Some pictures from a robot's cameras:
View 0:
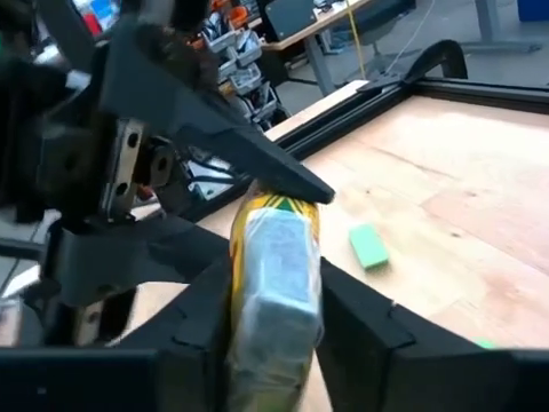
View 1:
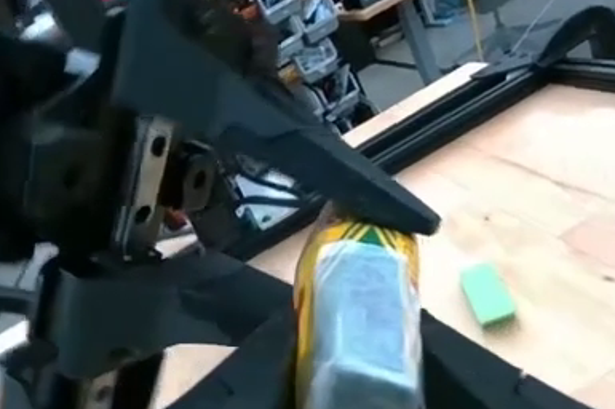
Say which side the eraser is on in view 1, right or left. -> right
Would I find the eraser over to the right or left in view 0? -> right
